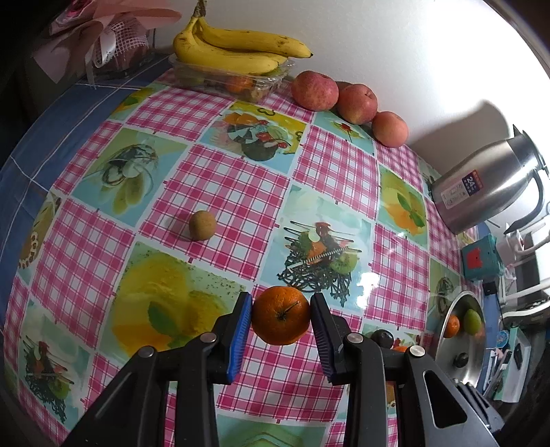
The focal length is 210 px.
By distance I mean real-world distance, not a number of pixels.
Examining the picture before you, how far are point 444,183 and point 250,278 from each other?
0.400 m

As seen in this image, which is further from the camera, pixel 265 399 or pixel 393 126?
pixel 393 126

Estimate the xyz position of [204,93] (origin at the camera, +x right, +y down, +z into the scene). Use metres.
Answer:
(-0.115, -0.231, 0.252)

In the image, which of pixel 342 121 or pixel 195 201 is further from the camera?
pixel 342 121

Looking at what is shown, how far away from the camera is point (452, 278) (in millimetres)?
282

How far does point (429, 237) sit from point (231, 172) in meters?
0.316

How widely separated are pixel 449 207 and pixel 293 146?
0.316m

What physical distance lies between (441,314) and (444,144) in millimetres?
359

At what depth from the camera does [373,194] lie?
27.0 centimetres

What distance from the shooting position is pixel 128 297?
149mm

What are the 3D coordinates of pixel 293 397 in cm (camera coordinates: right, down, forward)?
(1.4, 14.6, 16.0)

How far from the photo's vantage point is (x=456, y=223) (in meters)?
0.307

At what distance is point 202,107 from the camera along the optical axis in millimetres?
238

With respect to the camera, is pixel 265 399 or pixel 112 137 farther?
pixel 112 137

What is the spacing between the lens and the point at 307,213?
0.751 feet

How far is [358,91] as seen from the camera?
0.900ft

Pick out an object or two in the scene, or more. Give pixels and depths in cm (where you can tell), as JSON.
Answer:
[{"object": "small brown fruit", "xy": [202, 225], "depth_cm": 17.0}, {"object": "clear plastic tray", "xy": [227, 77]}, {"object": "orange", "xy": [281, 315], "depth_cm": 10.9}]

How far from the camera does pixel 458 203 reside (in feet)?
0.925
